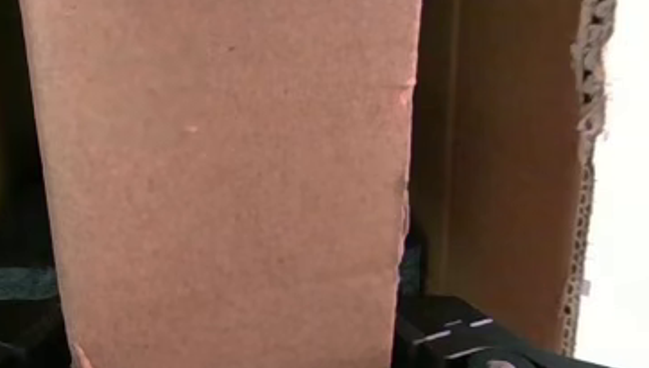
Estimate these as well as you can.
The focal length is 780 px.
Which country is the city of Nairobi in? Kenya
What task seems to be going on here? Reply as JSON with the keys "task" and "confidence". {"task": "handling a piece of cardboard inside or near a cardboard box", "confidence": "low"}
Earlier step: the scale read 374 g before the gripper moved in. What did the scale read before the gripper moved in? 374 g
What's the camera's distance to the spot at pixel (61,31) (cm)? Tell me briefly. 10.5 centimeters, roughly.
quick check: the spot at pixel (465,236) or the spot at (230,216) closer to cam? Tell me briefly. I'd say the spot at (230,216).
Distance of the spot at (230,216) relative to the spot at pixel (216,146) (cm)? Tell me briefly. roughly 1.1 centimeters
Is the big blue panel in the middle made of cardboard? It looks like cardboard, but it's brown.
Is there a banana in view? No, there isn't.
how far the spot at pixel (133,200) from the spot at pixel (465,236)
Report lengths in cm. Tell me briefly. Straight line: 30.9 centimeters.
